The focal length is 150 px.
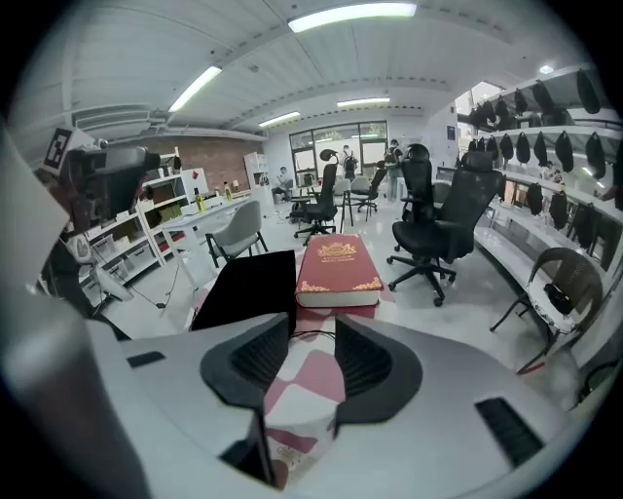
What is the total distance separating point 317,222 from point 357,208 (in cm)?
177.3

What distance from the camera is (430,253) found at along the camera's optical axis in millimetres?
772

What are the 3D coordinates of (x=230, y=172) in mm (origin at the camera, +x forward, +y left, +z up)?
(3936, 2474, 2195)

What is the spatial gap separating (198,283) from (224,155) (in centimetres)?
398.1

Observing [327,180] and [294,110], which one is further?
[294,110]

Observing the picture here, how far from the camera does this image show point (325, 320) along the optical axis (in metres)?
0.261

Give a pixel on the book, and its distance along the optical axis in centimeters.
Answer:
[337,269], 32.6 centimeters

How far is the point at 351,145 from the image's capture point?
3884mm

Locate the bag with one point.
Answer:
[247, 287]

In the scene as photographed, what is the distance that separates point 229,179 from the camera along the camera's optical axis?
394.7 centimetres

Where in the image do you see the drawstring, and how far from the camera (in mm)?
(312, 332), 240 mm

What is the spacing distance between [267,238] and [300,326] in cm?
229.2

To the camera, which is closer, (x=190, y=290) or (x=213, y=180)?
(x=190, y=290)

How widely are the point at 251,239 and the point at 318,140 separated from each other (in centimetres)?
429.9

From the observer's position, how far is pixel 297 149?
4.386 meters

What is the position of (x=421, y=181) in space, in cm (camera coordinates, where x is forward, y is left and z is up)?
(105.3, -98.5, 54.1)

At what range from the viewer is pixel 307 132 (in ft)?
13.258

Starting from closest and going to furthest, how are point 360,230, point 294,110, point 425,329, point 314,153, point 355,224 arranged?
point 425,329 < point 360,230 < point 355,224 < point 294,110 < point 314,153

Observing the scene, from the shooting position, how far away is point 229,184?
13.023 ft

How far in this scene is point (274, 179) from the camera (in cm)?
512.8
